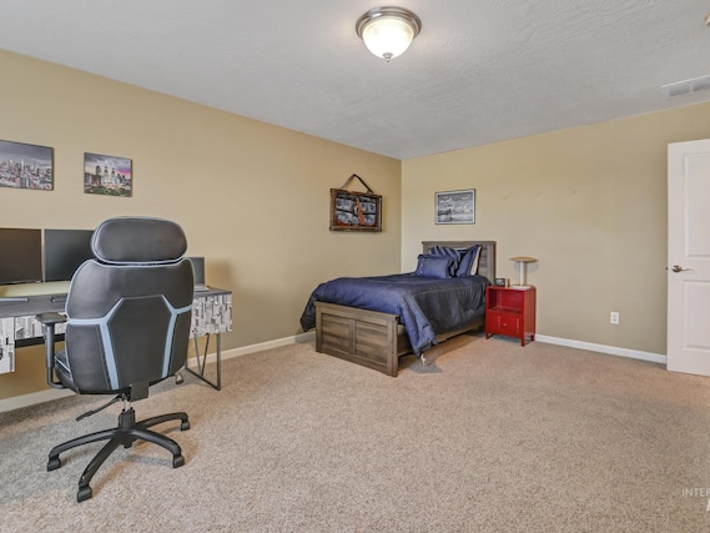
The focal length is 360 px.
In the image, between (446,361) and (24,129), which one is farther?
(446,361)

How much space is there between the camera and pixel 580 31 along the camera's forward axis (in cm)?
214

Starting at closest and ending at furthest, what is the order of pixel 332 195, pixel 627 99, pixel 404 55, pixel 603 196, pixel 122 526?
pixel 122 526, pixel 404 55, pixel 627 99, pixel 603 196, pixel 332 195

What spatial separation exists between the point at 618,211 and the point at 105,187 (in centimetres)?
471

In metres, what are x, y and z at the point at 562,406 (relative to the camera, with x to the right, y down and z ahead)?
(1.45, 0.98, 2.47)

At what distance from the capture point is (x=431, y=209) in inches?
207

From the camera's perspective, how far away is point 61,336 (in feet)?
7.72

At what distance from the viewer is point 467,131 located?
13.5 ft

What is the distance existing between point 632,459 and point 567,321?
239cm

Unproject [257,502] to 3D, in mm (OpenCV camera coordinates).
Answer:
(-422, 1033, 1621)

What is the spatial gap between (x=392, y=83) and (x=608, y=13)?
1471 millimetres

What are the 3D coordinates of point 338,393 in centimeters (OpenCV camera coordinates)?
(-12, 97, 278)

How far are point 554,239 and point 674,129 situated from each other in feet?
4.73

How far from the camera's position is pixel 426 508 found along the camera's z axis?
1.54 meters

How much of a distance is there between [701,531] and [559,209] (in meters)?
3.29

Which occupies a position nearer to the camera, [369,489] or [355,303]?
[369,489]

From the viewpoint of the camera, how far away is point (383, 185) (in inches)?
209

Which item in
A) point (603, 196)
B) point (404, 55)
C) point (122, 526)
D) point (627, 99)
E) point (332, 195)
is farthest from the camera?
point (332, 195)

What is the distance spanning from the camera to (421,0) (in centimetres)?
195

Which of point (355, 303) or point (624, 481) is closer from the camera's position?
point (624, 481)

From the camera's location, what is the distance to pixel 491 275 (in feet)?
14.9

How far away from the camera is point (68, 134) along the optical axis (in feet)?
9.24

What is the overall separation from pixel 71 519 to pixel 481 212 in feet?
15.0
